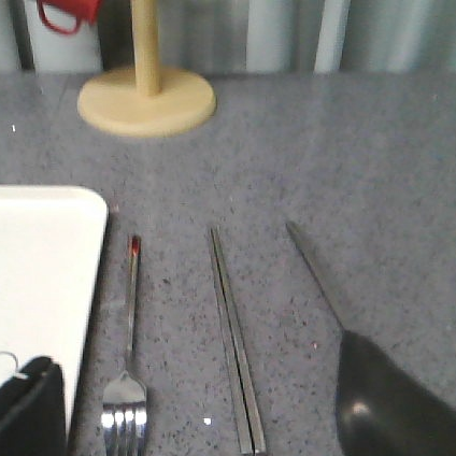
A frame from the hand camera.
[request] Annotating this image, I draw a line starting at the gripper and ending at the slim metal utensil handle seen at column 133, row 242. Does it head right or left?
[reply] Left
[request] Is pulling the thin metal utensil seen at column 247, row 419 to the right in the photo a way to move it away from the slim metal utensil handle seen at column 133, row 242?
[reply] Yes
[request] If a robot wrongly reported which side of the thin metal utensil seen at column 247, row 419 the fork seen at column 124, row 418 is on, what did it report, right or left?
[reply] Right
